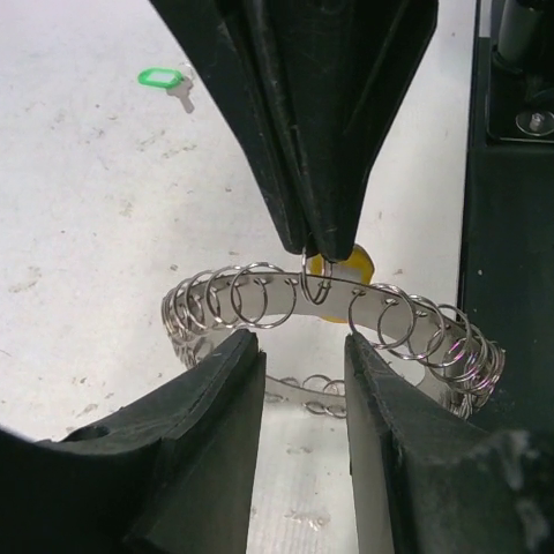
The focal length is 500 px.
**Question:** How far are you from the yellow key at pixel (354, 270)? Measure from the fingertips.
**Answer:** 2.9 cm

